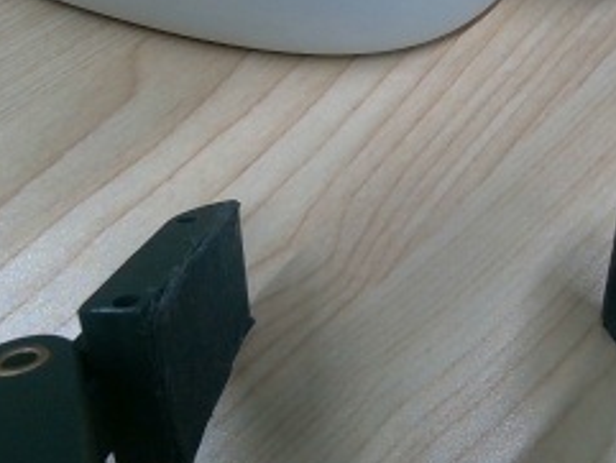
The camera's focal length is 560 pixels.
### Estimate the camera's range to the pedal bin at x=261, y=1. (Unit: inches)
Close to 4.8 inches.

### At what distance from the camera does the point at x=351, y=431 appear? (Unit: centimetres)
The depth is 9.4 centimetres.

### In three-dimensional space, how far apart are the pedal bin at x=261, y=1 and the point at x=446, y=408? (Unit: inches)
Best guess: 3.6 inches.

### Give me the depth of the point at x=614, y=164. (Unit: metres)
Its depth is about 0.112 metres.

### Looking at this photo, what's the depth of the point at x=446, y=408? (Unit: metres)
About 0.094 metres from the camera.

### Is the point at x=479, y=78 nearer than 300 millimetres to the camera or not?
yep

